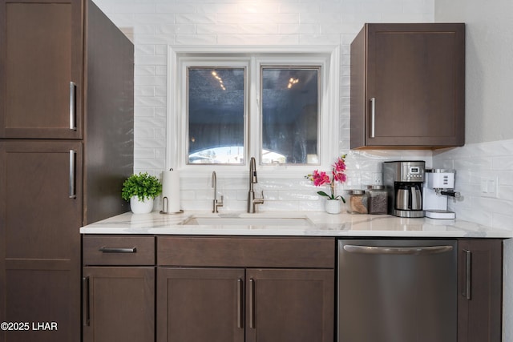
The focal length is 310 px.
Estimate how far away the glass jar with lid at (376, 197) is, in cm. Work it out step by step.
Endpoints: (377, 185), (377, 214)
Physical size ≈ 19.9 cm
Apparent size = 214 − 185 = 29 px
Depth = focal length × physical size ÷ apparent size = 310 × 19.9 ÷ 29 = 212.7 cm
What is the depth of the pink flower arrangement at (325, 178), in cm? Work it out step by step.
Endpoints: (343, 154), (343, 202)
Physical size ≈ 33.9 cm
Apparent size = 202 − 154 = 48 px
Depth = focal length × physical size ÷ apparent size = 310 × 33.9 ÷ 48 = 218.9 cm
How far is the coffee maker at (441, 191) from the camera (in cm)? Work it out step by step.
Endpoints: (441, 168), (441, 219)
Physical size ≈ 31.9 cm
Apparent size = 219 − 168 = 51 px
Depth = focal length × physical size ÷ apparent size = 310 × 31.9 ÷ 51 = 193.9 cm
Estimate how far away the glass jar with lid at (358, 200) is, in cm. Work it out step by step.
Endpoints: (357, 189), (357, 214)
Physical size ≈ 16.8 cm
Apparent size = 214 − 189 = 25 px
Depth = focal length × physical size ÷ apparent size = 310 × 16.8 ÷ 25 = 208.3 cm
